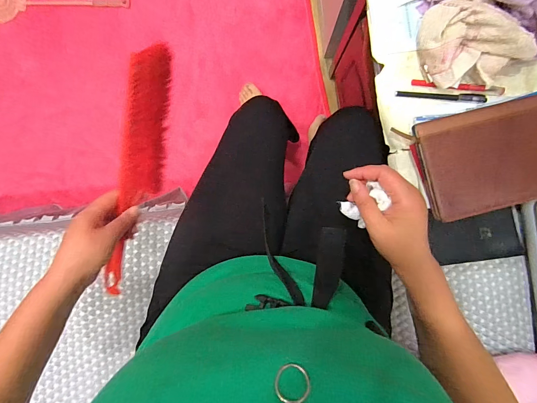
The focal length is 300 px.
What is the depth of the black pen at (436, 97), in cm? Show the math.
Edge pixels: (395, 93), (487, 98)
Actual span across the line of sight ~ 14.5 cm
Apparent span = sqrt((487 - 395)**2 + (98 - 93)**2) = 92 px
Depth = focal length * actual span / apparent span = 300 * 14.5 / 92 = 47.3 cm
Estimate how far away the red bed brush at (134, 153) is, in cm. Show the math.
Edge pixels: (149, 45), (119, 293)
Actual span across the line of sight ~ 35.4 cm
Apparent span = sqrt((149 - 119)**2 + (293 - 45)**2) = 250 px
Depth = focal length * actual span / apparent span = 300 * 35.4 / 250 = 42.5 cm
